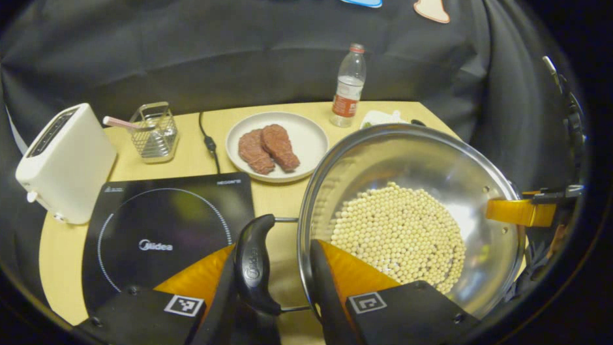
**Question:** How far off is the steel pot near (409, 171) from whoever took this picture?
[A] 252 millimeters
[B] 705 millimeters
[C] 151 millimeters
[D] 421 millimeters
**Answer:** [A]

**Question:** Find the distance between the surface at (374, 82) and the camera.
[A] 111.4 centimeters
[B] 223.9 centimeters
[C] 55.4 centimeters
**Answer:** [C]

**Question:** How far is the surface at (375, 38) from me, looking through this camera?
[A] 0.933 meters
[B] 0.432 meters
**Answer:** [B]

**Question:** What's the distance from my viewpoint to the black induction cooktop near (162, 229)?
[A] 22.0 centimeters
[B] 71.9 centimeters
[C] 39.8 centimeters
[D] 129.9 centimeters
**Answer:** [A]

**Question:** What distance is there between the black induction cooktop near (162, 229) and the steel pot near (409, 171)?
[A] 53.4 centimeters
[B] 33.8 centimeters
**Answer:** [B]

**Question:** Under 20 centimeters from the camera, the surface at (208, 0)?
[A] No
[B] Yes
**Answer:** [A]

